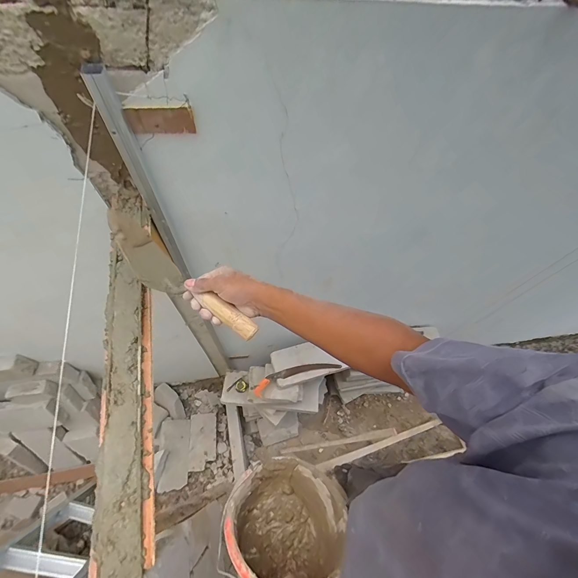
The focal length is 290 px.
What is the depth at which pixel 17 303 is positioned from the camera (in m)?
1.419

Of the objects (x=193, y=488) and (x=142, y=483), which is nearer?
(x=142, y=483)

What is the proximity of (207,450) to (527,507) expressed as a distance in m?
2.433

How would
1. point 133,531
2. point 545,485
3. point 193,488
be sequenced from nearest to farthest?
point 545,485
point 133,531
point 193,488

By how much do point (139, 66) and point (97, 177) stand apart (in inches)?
10.93

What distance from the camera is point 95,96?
469 millimetres

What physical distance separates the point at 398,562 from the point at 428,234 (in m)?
1.206

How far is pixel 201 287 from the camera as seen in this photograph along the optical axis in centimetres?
44.9

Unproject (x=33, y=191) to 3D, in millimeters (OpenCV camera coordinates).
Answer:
(-1135, -432, 1290)

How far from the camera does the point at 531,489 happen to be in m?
0.196

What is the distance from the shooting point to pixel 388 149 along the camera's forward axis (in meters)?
0.670

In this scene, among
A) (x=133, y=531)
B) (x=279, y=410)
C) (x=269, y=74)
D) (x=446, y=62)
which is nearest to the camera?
(x=133, y=531)

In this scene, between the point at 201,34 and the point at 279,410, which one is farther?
the point at 279,410

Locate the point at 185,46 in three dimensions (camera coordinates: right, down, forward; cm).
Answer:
(-16.6, -38.7, 46.3)

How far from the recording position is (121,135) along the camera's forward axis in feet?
1.747

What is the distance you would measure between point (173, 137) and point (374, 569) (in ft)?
2.419

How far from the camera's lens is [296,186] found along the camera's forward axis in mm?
757

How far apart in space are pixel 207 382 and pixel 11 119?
79.75 inches

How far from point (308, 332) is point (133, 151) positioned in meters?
0.490

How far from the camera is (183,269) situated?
0.924 m

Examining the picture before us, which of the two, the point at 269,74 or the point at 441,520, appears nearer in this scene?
the point at 441,520

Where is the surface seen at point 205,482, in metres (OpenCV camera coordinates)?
(-0.620, 1.436, 2.151)

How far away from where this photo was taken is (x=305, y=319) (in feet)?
1.407
